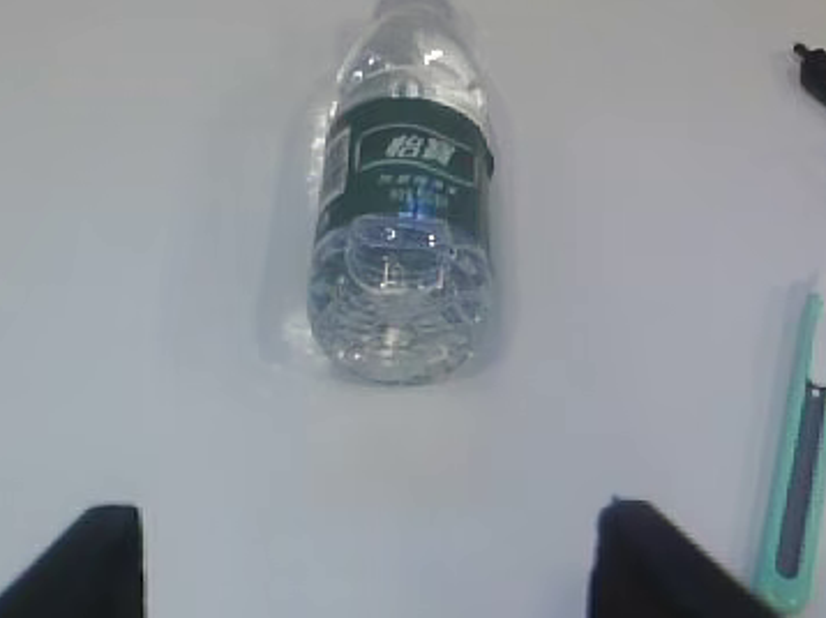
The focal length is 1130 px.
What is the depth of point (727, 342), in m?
0.400
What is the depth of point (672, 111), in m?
0.469
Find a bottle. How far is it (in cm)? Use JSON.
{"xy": [402, 270], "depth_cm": 36.2}
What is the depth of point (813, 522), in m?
0.355
